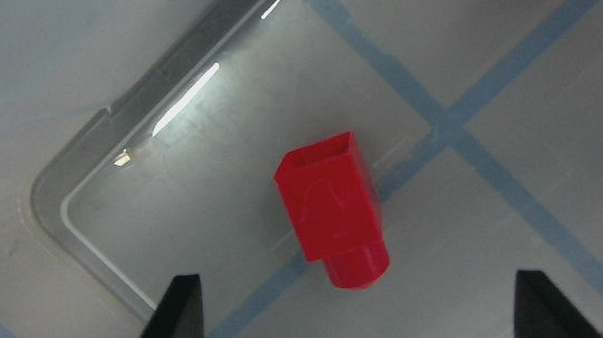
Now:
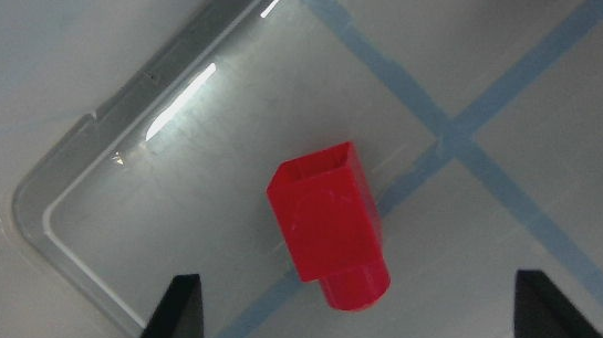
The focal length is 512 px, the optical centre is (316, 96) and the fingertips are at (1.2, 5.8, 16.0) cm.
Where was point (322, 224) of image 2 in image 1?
[326, 207]
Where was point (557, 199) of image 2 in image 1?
[549, 187]
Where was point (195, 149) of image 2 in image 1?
[205, 140]
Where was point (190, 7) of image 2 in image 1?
[200, 7]
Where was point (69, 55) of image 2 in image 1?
[88, 53]
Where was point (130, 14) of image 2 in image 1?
[144, 15]
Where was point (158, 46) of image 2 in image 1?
[170, 44]
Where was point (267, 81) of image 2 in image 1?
[272, 75]
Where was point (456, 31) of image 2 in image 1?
[449, 26]
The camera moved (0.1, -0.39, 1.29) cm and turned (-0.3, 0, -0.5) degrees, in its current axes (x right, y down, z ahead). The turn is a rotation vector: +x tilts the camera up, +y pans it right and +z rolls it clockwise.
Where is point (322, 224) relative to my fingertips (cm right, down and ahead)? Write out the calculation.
Match in image 1: (326, 207)
Lens distortion: small
Corrected for the turn = (326, 207) rotated by (0.3, 0, 0.5) degrees = (325, 204)
Shift in y = 204 - 224 = -20 px
Pixels from centre = 204 - 96 = 108 px
Depth = (focal length × move down - pixels from centre × move ahead) / shift = (512 × (-0.39) - 108 × 1.29) / (-20) = (-199.68 - 139.32) / (-20) = -339 / (-20) = 16.9 cm
Right of the camera = (x - centre x) × depth / focal length = (322 - 316) × 16.9 / 512 = 0.2 cm
Down from the camera = (y - centre y) × depth / focal length = (224 - 96) × 16.9 / 512 = 4.2 cm
Offset = (right, down, depth) - fingertips = (0.2, 4.2, 16.9) - (1.2, 5.8, 16.0) = (-1.0, -1.6, 0.9) cm
Between the fingers? maybe
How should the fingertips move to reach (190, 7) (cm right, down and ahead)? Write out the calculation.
Match in image 1: (200, 7)
Lens distortion: small, but the shift is too small to rely on once the turn is undone
Depth ≈ 20.1 cm
Right of the camera = (x - centre x) × depth / focal length = (190 - 316) × 20.1 / 512 = -4.9 cm
Down from the camera = (y - centre y) × depth / focal length = (7 - 96) × 20.1 / 512 = -3.5 cm
Offset = (right, down, depth) - fingertips = (-4.9, -3.5, 20.1) - (1.2, 5.8, 16.0) = (-6.1, -9.3, 4.1) cm
Between the fingers? no
